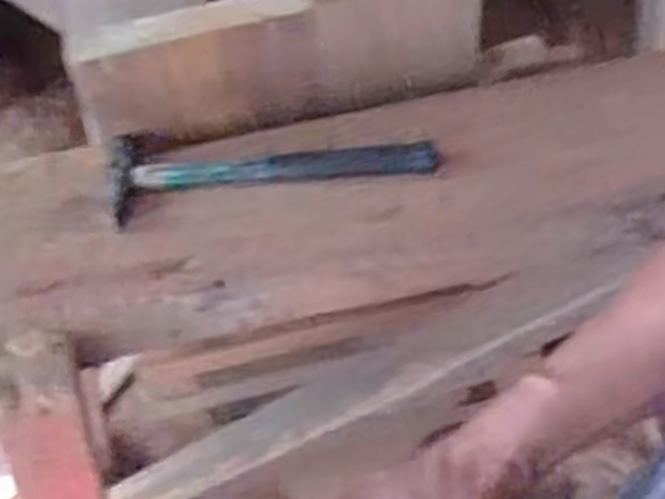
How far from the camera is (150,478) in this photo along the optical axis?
3.617 ft

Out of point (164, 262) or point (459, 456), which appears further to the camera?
point (164, 262)

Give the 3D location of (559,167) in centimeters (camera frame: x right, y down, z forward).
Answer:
(17.2, -6.2, 77.6)

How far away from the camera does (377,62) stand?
803 mm

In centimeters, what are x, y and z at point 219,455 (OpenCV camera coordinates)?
(-11.9, 21.6, 106.4)

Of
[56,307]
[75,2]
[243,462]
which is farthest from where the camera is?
[75,2]

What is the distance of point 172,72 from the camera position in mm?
772

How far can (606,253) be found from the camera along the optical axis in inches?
31.88

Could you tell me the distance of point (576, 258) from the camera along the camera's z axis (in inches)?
31.67

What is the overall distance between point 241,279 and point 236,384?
421 millimetres

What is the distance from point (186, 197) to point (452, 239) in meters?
0.21

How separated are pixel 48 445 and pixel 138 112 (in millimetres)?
265

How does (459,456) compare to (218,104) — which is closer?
(459,456)

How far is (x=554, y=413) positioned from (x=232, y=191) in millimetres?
375

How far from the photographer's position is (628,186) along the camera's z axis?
29.92 inches

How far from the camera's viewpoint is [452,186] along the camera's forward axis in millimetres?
774

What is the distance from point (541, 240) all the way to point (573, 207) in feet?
0.11

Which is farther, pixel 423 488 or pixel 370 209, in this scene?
pixel 370 209

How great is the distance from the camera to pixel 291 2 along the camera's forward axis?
0.75m

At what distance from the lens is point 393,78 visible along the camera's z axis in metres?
0.82

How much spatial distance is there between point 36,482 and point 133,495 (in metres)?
0.33

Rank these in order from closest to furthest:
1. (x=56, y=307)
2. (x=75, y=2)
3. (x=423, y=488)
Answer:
1. (x=423, y=488)
2. (x=56, y=307)
3. (x=75, y=2)

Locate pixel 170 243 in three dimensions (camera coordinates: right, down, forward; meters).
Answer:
(-0.121, -0.004, 0.762)
